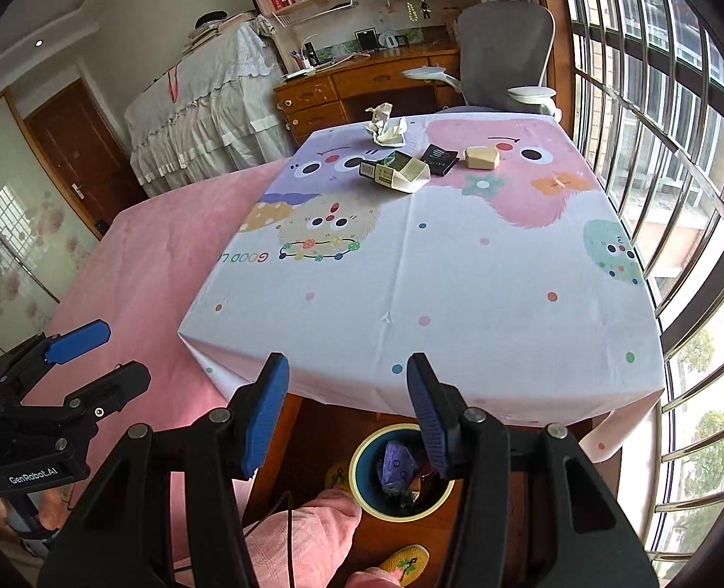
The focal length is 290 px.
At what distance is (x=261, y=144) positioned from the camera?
1.677m

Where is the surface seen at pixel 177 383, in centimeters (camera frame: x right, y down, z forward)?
(-41.8, 21.1, 54.2)

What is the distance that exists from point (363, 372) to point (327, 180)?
45.6 centimetres

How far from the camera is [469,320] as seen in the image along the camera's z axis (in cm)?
32.5

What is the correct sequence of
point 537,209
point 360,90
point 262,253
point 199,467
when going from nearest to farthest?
point 199,467 < point 537,209 < point 262,253 < point 360,90

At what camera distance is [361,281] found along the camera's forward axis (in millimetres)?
407

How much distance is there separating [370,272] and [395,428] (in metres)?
0.470

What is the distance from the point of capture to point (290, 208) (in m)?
0.584

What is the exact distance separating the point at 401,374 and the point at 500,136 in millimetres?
584

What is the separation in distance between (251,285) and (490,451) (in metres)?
0.465

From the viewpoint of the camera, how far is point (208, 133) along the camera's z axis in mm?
1665

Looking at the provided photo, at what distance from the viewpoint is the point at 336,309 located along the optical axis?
1.280 ft

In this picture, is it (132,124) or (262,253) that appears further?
(132,124)

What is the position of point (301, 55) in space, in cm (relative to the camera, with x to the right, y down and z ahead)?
(-40.8, -168.7, 150.7)

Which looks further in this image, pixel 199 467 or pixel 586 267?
pixel 586 267

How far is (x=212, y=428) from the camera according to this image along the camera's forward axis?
2.99 inches

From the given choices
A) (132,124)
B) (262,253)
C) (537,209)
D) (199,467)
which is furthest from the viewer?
(132,124)

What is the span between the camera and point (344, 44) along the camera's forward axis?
60.33 inches

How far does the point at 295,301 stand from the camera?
16.51 inches

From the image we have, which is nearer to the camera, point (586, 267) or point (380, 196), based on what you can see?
point (586, 267)

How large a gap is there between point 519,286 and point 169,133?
2.640m

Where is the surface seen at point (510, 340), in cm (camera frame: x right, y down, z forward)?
(16.8, 5.4, 29.4)

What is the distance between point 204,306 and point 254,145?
1717 mm
